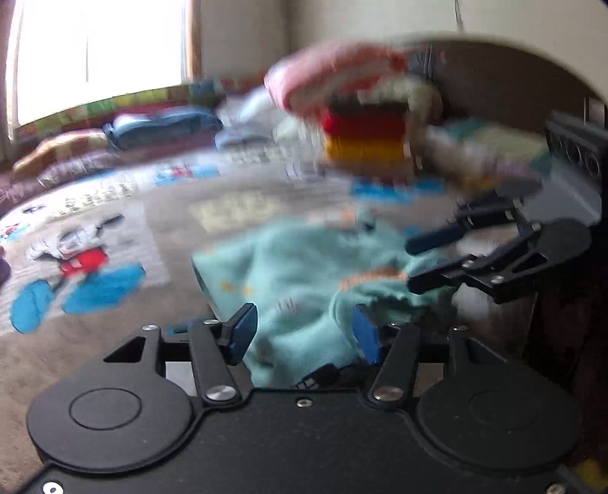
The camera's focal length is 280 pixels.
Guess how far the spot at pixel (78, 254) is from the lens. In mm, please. It's about 338 mm away.
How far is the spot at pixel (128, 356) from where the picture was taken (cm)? It's roughly 7.3 cm from the lens.
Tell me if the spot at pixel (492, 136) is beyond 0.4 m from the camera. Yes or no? yes
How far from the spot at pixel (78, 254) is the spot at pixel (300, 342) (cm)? roughly 40.0 cm
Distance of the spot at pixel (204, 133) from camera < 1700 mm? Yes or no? yes
